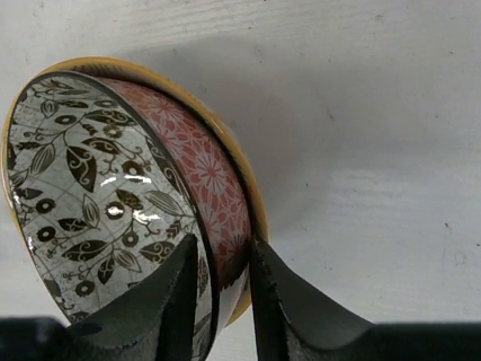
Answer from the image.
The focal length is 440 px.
* **the black-and-white leaf-patterned ceramic bowl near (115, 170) left or right of hand:** left
* **gripper approach distance the black-and-white leaf-patterned ceramic bowl:** 47 millimeters
